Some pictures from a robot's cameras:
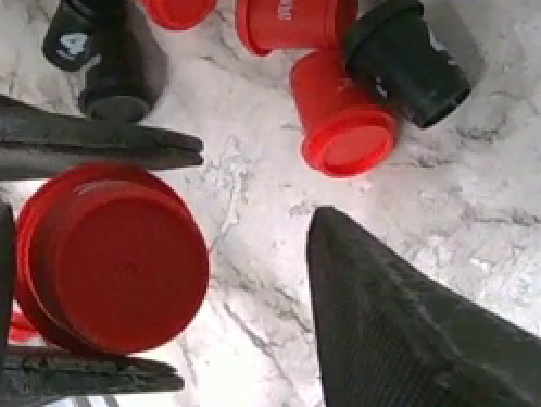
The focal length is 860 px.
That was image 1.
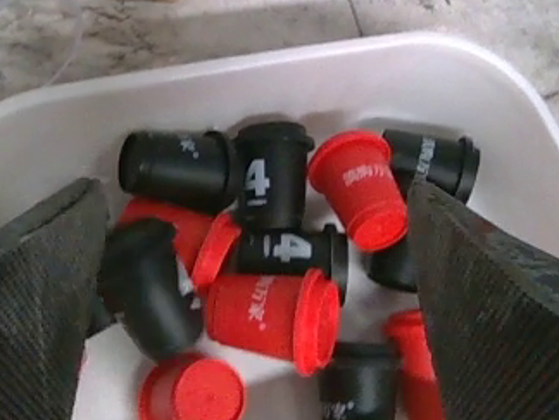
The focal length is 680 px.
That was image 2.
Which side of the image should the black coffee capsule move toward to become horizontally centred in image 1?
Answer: left
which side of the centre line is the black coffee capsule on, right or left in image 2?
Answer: left
